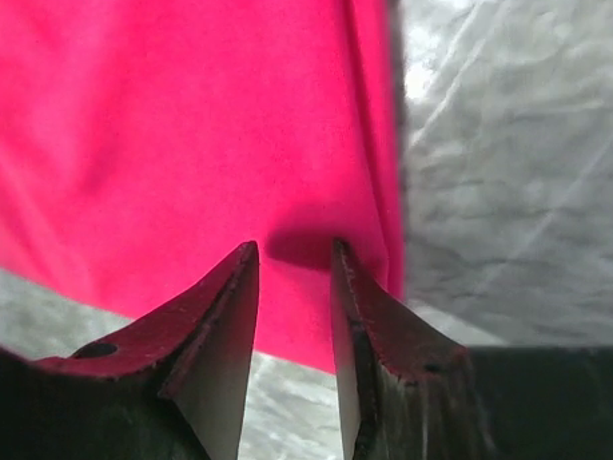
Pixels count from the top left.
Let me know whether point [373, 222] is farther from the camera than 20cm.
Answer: no
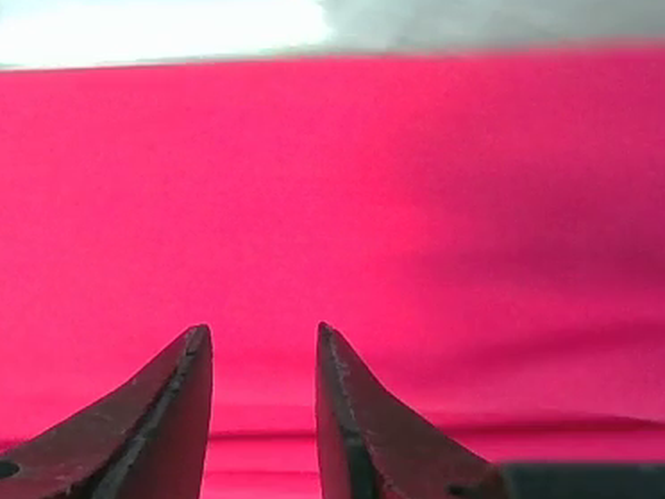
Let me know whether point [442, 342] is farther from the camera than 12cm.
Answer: yes
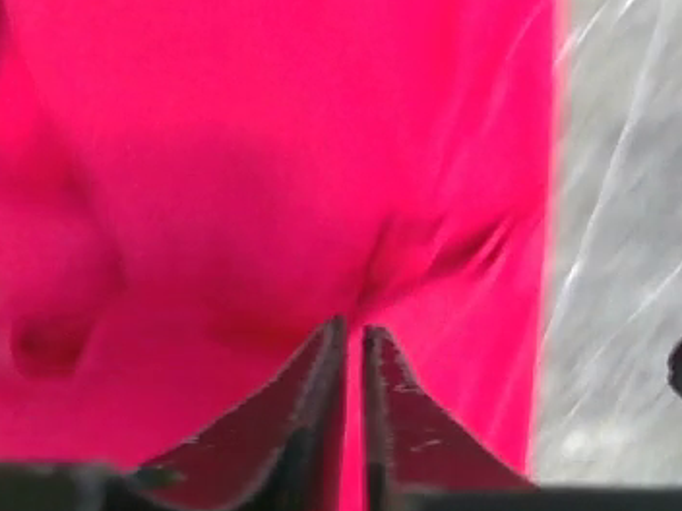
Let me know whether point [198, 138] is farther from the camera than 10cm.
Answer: yes
